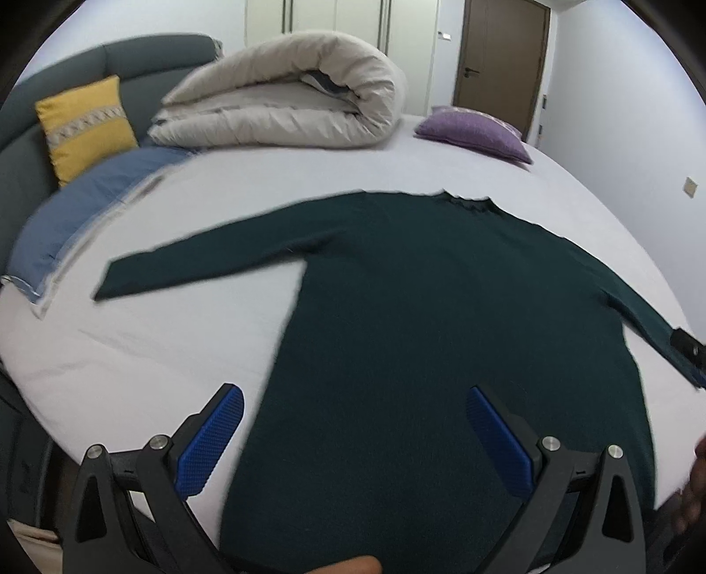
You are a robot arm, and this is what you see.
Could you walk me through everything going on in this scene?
A dark green long-sleeved top is spread out on a white bed, with two gripper jaws with blue pads in the foreground. A rolled beige duvet, a purple cushion, a blue pillow and a yellow cushion sit around the far and left sides of the bed. Behind it are pale cabinets, a white wall and a closed brown door.
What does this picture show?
It shows a dark green long-sleeved garment laid flat on a white bed in a bedroom, seen from a camera behind a two-jawed gripper.
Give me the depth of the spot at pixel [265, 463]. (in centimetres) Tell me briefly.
About 16.9 centimeters.
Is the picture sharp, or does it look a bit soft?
A bit soft
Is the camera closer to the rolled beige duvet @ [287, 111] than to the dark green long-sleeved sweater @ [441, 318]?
nope
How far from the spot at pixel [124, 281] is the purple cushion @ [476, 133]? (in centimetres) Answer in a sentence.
It comes to 102.7 centimeters.
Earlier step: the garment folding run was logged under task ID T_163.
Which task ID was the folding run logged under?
The folding run was logged under task ID T_163.
